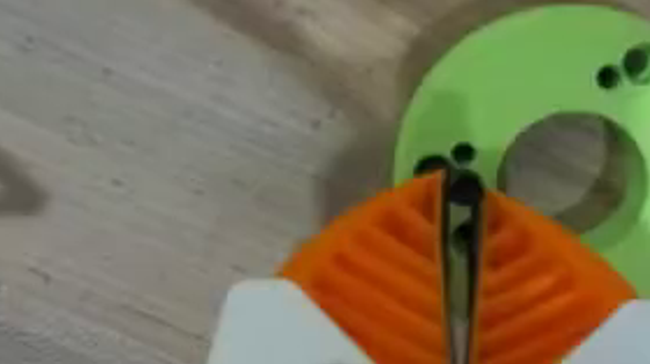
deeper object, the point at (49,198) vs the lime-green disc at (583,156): The point at (49,198)
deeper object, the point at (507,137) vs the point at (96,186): The point at (96,186)
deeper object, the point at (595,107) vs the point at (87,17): The point at (87,17)
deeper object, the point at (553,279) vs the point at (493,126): The point at (493,126)
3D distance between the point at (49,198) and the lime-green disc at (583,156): 14 cm
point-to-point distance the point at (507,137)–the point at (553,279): 4 cm
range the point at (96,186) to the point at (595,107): 13 cm
